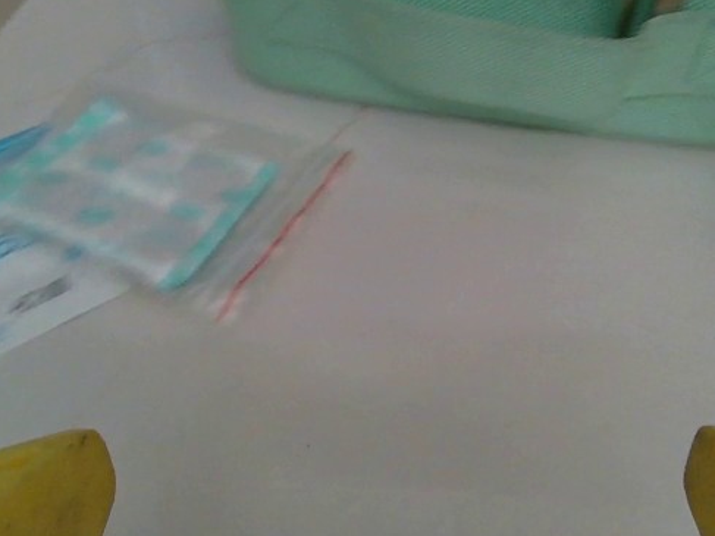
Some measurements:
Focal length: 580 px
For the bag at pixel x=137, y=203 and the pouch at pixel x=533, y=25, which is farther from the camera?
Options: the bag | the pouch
the bag
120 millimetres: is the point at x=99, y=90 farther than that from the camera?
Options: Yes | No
Yes
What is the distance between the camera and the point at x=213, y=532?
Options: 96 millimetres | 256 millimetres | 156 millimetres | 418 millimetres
156 millimetres
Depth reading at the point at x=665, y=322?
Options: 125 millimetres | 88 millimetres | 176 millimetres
176 millimetres
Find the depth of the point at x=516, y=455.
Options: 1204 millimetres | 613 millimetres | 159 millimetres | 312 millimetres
159 millimetres
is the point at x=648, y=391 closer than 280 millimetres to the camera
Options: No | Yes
Yes
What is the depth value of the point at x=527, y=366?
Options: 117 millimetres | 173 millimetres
173 millimetres
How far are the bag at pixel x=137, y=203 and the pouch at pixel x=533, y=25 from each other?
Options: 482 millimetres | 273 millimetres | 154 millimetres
154 millimetres
